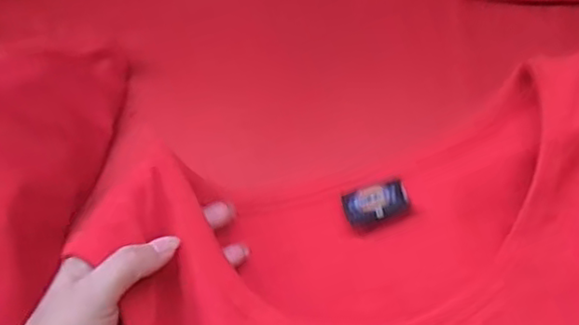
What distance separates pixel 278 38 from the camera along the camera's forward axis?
2.160 ft

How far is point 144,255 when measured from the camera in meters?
0.358

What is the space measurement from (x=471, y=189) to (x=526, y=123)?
55 millimetres

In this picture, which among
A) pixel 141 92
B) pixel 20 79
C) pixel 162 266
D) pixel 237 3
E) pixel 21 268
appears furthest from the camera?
pixel 237 3

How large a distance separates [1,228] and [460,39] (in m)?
0.411

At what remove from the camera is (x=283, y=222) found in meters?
0.410

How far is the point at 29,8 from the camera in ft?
2.305

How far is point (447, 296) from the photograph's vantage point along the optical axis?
1.231ft

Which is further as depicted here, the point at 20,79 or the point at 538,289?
the point at 20,79

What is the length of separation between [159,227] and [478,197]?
7.52 inches

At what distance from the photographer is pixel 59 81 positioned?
21.87 inches

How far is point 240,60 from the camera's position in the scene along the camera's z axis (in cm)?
64.8

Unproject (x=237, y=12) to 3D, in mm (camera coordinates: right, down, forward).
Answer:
(-54, -157, 685)

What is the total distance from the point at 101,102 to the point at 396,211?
305mm

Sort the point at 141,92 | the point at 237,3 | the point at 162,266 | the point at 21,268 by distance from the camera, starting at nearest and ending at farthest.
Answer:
the point at 162,266, the point at 21,268, the point at 141,92, the point at 237,3

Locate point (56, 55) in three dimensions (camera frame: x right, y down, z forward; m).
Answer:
(-0.197, -0.091, 0.567)

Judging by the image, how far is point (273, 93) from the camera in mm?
619

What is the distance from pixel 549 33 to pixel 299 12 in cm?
24.8

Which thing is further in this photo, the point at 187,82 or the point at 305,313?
the point at 187,82

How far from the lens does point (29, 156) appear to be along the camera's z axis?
0.512 meters

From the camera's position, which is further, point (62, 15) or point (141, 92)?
point (62, 15)

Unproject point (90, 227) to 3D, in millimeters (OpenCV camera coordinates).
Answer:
(-112, 37, 379)
